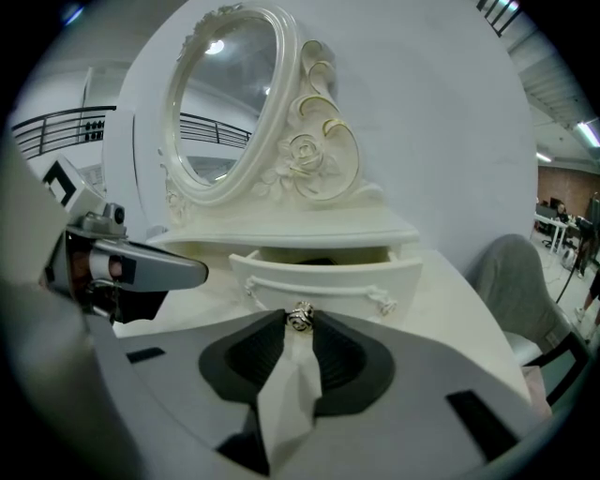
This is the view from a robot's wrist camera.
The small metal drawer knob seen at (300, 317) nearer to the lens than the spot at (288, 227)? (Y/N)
Y
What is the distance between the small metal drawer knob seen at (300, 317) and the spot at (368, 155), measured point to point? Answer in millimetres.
Best guess: 265 millimetres.
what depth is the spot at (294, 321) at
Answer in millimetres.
The depth is 102 millimetres.
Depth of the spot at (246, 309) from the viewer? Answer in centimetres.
Roughly 17 centimetres from the viewpoint.
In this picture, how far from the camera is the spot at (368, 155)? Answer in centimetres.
21 centimetres, roughly.
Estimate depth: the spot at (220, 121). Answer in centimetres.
About 314 centimetres from the camera.
